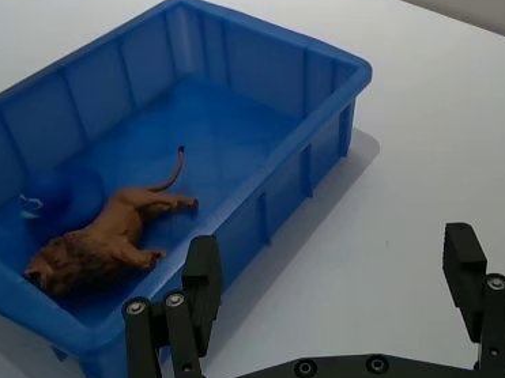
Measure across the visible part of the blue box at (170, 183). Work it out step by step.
True span ≈ 17.9 cm
Edge pixels: (49, 66), (250, 260)
Apparent span = √((250 - 49)² + (260 - 66)²) = 279 px
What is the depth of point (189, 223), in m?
0.340
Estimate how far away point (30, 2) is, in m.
0.562
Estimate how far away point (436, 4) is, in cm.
57.6
